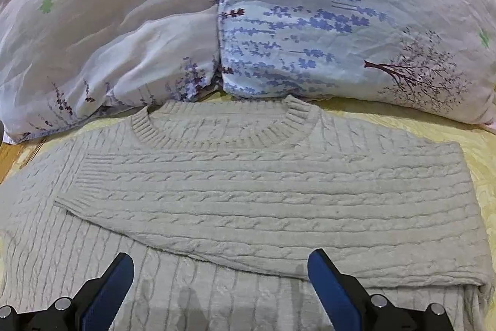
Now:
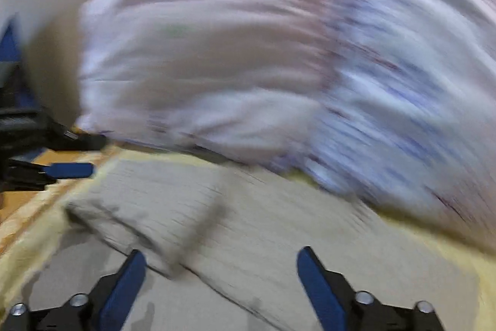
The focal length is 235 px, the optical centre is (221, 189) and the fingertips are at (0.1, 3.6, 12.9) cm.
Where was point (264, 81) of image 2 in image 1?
[148, 13]
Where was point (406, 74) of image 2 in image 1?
out of view
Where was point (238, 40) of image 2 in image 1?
out of view
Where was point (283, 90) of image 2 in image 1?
[172, 15]
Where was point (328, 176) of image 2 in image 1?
[246, 84]
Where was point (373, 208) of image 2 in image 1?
[307, 99]
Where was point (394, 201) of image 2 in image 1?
[329, 87]
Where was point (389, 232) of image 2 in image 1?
[337, 121]
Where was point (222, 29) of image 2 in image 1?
out of view
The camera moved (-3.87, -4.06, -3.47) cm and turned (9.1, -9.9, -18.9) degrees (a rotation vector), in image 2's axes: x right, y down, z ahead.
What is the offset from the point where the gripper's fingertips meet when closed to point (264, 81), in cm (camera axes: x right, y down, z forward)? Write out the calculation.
Same point in image 1: (148, 13)
Lens distortion: too large to triangulate
Depth by eye ≈ 27.9 cm
Right of the camera ≈ 5.6 cm
Down from the camera ≈ -14.0 cm
Offset = (right, down, depth) - fingertips = (5.6, -14.0, 27.9) - (0.1, 3.6, 12.9) = (5.5, -17.6, 15.0) cm
Between the fingers? no
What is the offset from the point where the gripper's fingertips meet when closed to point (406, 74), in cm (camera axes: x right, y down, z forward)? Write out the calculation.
Same point in image 1: out of view, so can't triangulate
Depth by eye ≈ 17.0 cm
Right of the camera ≈ 19.9 cm
Down from the camera ≈ -12.4 cm
Offset = (right, down, depth) - fingertips = (19.9, -12.4, 17.0) - (0.1, 3.6, 12.9) = (19.8, -16.0, 4.1) cm
Between the fingers? no
